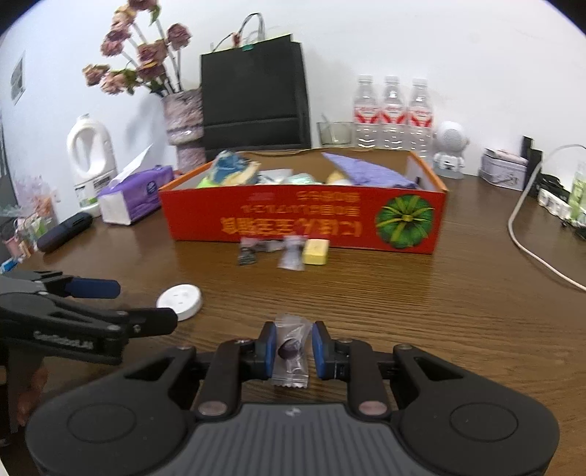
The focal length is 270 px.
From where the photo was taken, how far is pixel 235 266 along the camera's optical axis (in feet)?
0.908

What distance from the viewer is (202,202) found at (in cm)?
29.4

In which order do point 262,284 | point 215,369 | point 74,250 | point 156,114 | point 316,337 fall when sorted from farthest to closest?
point 156,114 → point 74,250 → point 262,284 → point 316,337 → point 215,369

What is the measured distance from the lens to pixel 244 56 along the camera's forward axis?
49.4 cm

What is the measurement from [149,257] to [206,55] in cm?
54.5

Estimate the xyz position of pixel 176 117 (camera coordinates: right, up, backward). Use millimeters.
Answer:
(-314, 388, -601)

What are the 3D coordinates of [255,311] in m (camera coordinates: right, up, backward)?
(-0.032, -0.039, -0.219)

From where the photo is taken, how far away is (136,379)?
0.218 ft

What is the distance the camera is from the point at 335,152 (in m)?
0.441

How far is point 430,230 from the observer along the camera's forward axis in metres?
0.250

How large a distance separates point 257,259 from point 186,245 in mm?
108

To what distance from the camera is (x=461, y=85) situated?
0.458m

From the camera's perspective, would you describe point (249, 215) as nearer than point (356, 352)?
No

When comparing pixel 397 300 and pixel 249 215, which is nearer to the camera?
pixel 397 300

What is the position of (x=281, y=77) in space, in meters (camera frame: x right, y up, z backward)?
(-0.030, 0.408, -0.496)

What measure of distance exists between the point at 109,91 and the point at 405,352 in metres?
0.807

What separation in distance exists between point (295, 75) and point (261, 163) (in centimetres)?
22.7

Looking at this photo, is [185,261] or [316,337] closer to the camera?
[316,337]

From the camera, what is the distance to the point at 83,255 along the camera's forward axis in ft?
1.126

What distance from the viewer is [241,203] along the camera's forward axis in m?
0.284

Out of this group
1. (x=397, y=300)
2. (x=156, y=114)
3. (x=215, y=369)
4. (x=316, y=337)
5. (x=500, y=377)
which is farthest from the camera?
(x=156, y=114)

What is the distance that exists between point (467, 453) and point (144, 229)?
0.462 meters

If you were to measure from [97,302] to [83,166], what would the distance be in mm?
433
